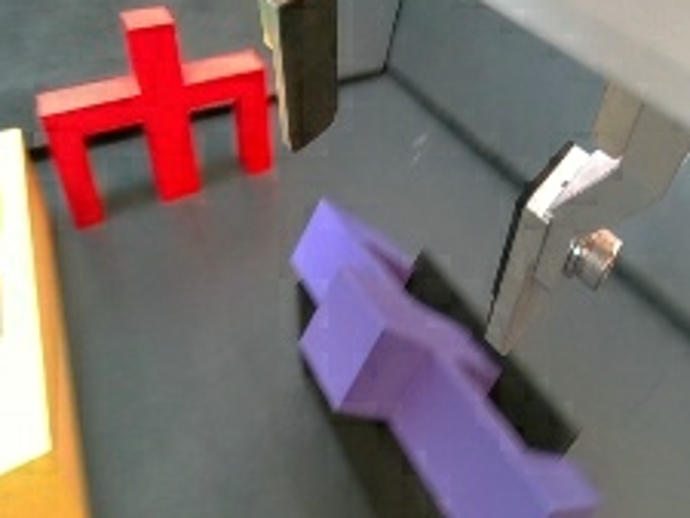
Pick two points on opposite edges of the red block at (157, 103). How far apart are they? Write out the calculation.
Actual span ≈ 15.2 cm
Opposite edges: (50, 138), (263, 69)
Apparent span = √((263 - 50)² + (138 - 69)²) = 224 px
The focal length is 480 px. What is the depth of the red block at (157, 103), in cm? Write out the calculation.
Depth = focal length × actual span / apparent span = 480 × 15.2 / 224 = 32.6 cm
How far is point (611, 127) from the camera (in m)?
0.10
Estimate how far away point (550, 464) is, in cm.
19.0
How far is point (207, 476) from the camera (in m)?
0.24
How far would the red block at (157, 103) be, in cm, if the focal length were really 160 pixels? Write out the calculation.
Depth = focal length × actual span / apparent span = 160 × 15.2 / 224 = 10.9 cm
